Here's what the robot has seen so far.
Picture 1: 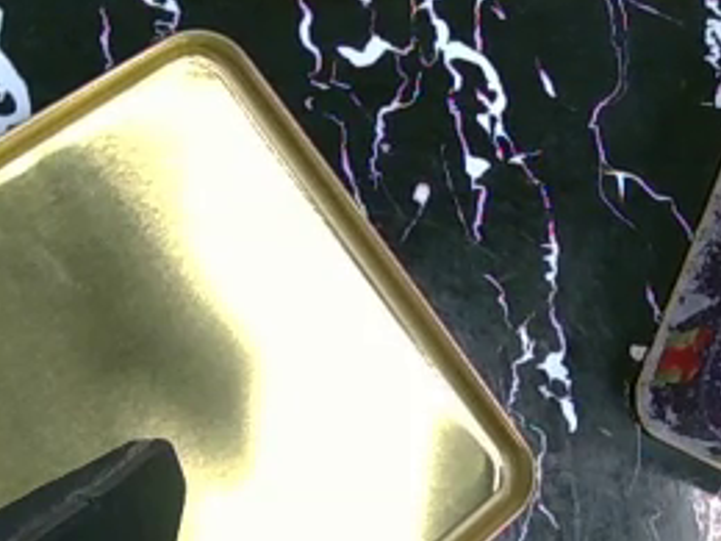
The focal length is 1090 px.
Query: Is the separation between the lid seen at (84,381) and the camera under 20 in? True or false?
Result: True.
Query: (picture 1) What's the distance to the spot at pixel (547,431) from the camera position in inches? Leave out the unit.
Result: 13.6
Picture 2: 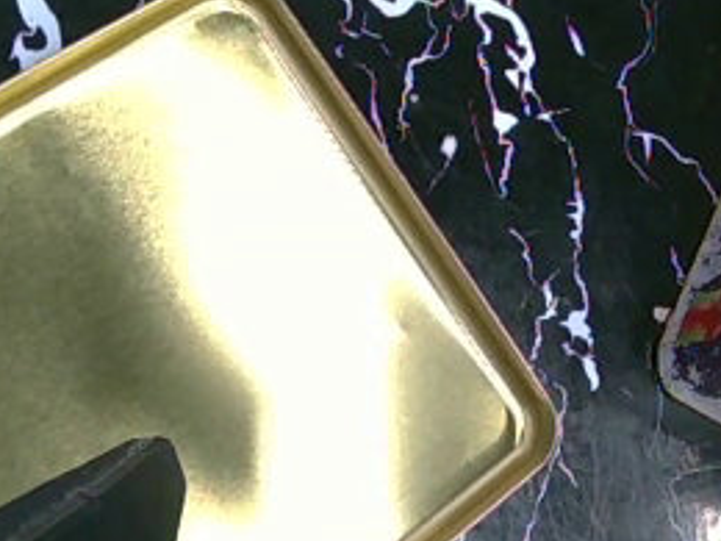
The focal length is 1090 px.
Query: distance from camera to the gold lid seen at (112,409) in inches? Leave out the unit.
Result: 12.3
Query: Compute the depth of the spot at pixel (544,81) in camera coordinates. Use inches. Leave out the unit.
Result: 14.0
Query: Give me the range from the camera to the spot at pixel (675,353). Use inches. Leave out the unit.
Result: 13.4
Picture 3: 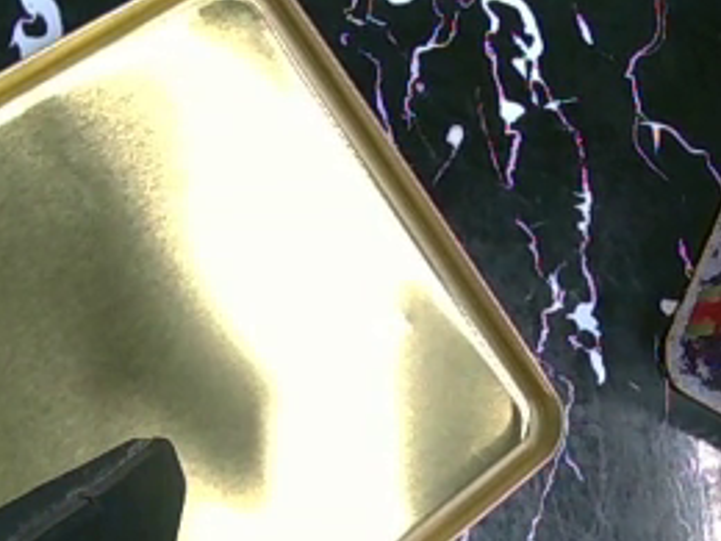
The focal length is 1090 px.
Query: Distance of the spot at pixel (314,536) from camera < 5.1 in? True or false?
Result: False.
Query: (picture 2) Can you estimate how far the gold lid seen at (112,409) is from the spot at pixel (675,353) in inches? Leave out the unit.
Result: 6.8
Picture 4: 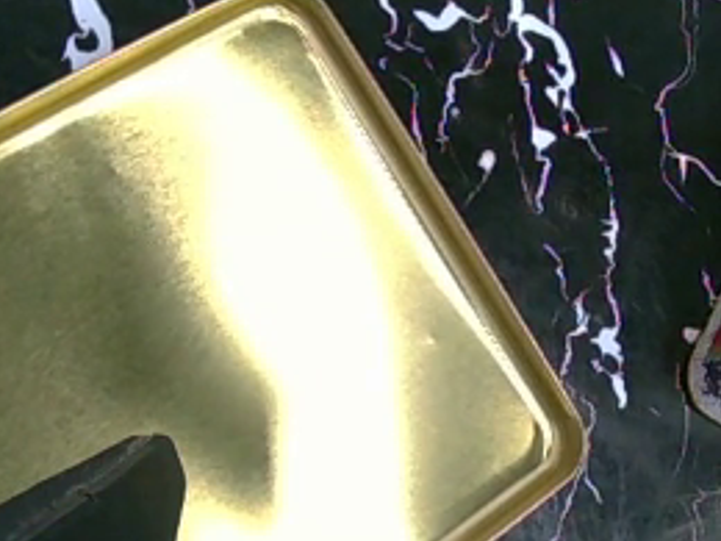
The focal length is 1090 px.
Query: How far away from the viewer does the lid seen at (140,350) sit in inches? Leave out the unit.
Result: 12.4
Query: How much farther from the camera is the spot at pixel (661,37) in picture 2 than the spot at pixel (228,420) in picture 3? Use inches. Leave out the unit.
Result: 2.2
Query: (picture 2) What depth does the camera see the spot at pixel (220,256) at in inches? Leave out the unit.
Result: 12.7
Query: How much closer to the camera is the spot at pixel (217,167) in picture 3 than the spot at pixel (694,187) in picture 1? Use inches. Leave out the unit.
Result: 2.0
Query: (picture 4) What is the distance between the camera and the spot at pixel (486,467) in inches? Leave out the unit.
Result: 13.0
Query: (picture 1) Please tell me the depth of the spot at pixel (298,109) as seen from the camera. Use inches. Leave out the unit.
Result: 13.5
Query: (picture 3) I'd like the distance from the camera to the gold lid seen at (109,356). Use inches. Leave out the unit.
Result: 12.2
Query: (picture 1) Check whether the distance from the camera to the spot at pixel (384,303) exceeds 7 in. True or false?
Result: True.
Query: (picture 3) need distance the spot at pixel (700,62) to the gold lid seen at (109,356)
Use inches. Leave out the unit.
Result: 8.5
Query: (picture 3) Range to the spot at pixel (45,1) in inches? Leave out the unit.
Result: 12.6
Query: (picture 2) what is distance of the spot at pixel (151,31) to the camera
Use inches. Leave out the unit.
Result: 12.8
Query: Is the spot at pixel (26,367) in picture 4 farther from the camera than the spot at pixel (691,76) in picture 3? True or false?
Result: False.
